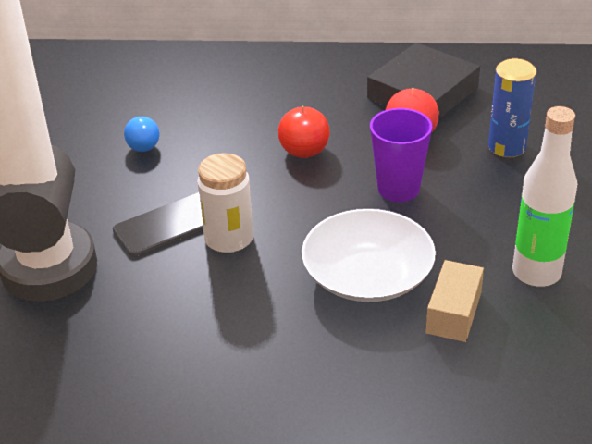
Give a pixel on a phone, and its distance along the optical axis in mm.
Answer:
(160,226), 1370 mm

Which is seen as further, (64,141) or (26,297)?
(64,141)

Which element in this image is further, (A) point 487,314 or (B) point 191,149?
(B) point 191,149

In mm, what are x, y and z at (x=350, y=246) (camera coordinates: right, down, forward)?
(69, 31, 1329)

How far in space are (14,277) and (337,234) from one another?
40.1cm

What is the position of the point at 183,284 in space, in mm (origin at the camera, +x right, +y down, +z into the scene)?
(-139, 77, 1295)

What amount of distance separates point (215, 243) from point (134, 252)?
105mm

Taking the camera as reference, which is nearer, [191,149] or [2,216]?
[2,216]

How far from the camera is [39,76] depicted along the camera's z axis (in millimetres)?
1681

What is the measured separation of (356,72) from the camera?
5.435 feet

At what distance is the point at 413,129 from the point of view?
1397 mm

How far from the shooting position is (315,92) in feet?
5.30

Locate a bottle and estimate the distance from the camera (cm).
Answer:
[547, 204], 119.0 cm

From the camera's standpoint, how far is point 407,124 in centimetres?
139.7

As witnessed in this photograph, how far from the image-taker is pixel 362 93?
5.280 feet

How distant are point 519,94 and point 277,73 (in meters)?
0.43

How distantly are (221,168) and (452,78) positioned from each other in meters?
0.46

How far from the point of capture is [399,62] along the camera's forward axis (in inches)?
63.05

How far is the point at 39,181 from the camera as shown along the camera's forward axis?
119.9 centimetres
